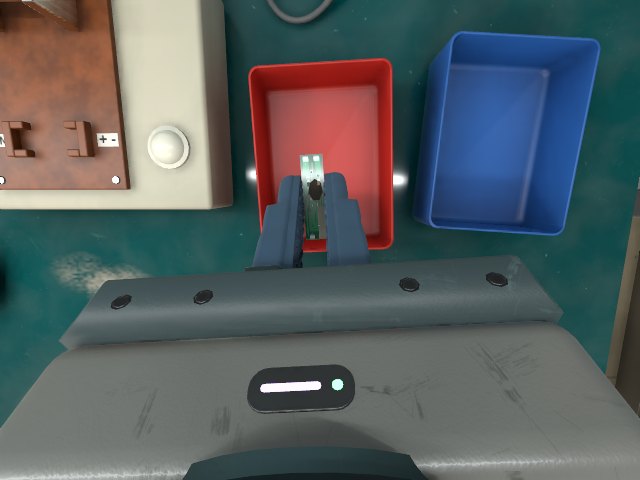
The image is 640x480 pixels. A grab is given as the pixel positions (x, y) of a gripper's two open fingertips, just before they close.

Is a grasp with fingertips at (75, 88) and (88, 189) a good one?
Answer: Yes

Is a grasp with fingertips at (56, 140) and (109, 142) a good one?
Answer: Yes

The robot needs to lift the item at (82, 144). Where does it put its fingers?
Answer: [[55, 140], [109, 140]]

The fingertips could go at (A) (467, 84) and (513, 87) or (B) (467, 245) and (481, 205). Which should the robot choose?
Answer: B

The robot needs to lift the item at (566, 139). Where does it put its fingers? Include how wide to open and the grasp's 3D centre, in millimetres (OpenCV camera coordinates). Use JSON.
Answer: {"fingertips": [[518, 150], [580, 155]], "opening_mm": 52, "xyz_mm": [192, -73, 249]}

